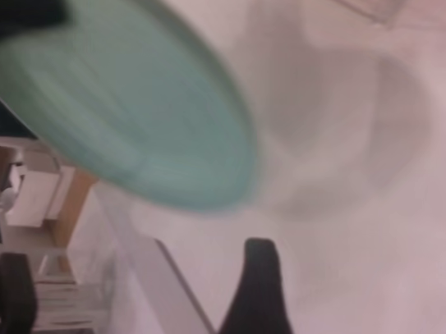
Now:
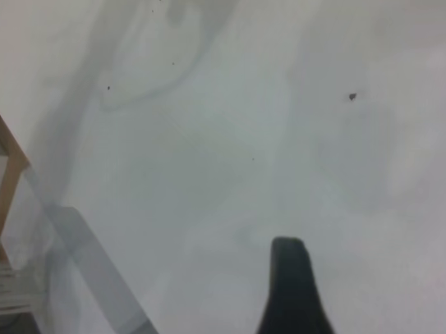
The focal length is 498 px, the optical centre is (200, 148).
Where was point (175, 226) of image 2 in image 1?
hidden
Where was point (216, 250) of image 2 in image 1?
[325, 309]
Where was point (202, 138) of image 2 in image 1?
[311, 182]
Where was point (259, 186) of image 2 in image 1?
[384, 244]
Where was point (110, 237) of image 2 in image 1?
[197, 276]
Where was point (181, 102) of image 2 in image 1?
[287, 140]
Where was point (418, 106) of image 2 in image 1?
out of view
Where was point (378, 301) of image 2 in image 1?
out of view
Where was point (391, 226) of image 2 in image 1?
out of view
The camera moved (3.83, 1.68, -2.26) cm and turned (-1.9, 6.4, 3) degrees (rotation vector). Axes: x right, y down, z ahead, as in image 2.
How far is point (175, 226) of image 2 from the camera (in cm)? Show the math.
Match in image 1: hidden, so can't triangulate
Depth ≈ 40.5 cm
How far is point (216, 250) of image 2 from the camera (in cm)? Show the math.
Match in image 1: (325, 309)
Lens distortion: small
Without the rotation = (325, 309) rotated by (1.9, -6.4, -3) degrees = (274, 283)
Shift in x = 274 - 216 = 58 px
Pixels from centre = 274 - 200 = 74 px
Depth = (focal length * move right - pixels from centre * move ahead) / shift = (498 * 3.83 - 74 * (-2.26)) / 58 = (1907.34 - (-167.24)) / 58 = 2074.58 / 58 = 35.8 cm
